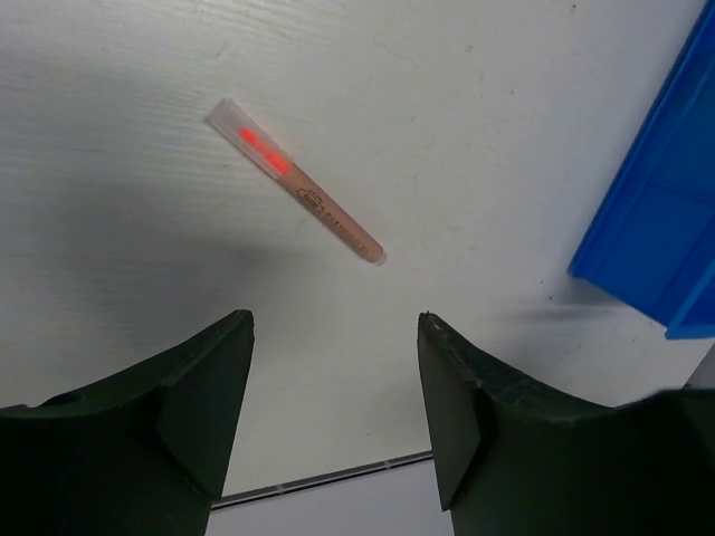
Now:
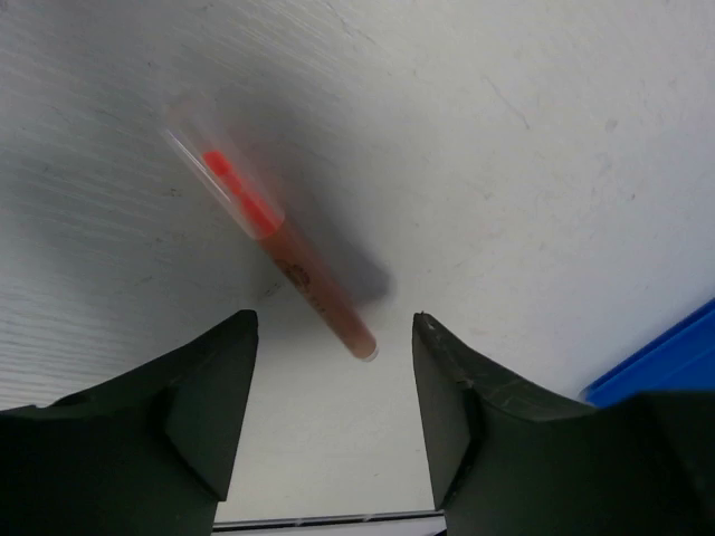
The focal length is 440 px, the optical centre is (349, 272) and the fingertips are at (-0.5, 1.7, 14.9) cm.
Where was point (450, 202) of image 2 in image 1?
[391, 129]
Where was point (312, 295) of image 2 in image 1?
[327, 212]
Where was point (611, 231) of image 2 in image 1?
[511, 121]
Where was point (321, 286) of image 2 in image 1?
[331, 204]
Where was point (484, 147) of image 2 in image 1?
[396, 87]
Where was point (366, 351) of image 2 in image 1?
[377, 254]
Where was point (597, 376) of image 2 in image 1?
[572, 252]
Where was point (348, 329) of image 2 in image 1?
[360, 237]
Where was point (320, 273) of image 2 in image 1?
[327, 195]
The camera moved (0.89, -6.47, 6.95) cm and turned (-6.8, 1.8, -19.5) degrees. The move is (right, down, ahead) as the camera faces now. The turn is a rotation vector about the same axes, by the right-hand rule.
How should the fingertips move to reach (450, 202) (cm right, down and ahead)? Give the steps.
Match in image 1: (391, 129)
Lens distortion: small
With the camera's turn undone = (391, 129) rotated by (6.8, -1.8, 19.5) degrees = (435, 92)
Parallax in y = 92 - 202 = -110 px
Pixels from centre = 92 - 272 = -180 px
Depth = (focal length × move down - pixels from centre × move ahead) / parallax = (440 × (-6.47) - (-180) × 6.95) / (-110) = (-2846.8 - (-1251)) / (-110) = -1595.8 / (-110) = 14.5 cm
Right of the camera = (x - centre x) × depth / focal length = (450 - 349) × 14.5 / 440 = 3.3 cm
Down from the camera = (y - centre y) × depth / focal length = (202 - 272) × 14.5 / 440 = -2.3 cm
From the fingertips = (right, down, depth) - fingertips = (3.3, -2.3, 14.5) - (-0.5, 1.7, 14.9) = (3.8, -4.0, -0.4) cm
Between the fingers? no
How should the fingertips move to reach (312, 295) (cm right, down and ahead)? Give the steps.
Match in image 1: (327, 212)
Lens distortion: small
With the camera's turn undone = (327, 212) rotated by (6.8, -1.8, 19.5) degrees = (343, 152)
Parallax in y = 152 - 295 = -143 px
Pixels from centre = 152 - 272 = -120 px
Depth = (focal length × move down - pixels from centre × move ahead) / parallax = (440 × (-6.47) - (-120) × 6.95) / (-143) = (-2846.8 - (-834)) / (-143) = -2012.8 / (-143) = 14.1 cm
Right of the camera = (x - centre x) × depth / focal length = (312 - 349) × 14.1 / 440 = -1.2 cm
Down from the camera = (y - centre y) × depth / focal length = (295 - 272) × 14.1 / 440 = 0.7 cm
From the fingertips = (right, down, depth) - fingertips = (-1.2, 0.7, 14.1) - (-0.5, 1.7, 14.9) = (-0.7, -1.0, -0.8) cm
Between the fingers? maybe
